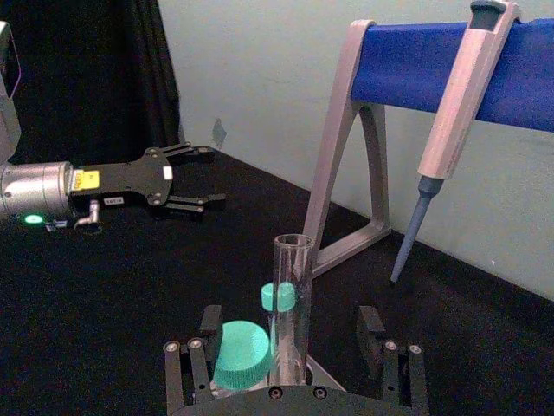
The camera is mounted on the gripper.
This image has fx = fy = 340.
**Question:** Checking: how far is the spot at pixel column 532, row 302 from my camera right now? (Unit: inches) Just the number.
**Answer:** 14.1

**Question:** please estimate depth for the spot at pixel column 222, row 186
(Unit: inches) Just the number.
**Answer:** 25.3

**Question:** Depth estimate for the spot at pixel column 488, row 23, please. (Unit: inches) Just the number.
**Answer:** 8.5

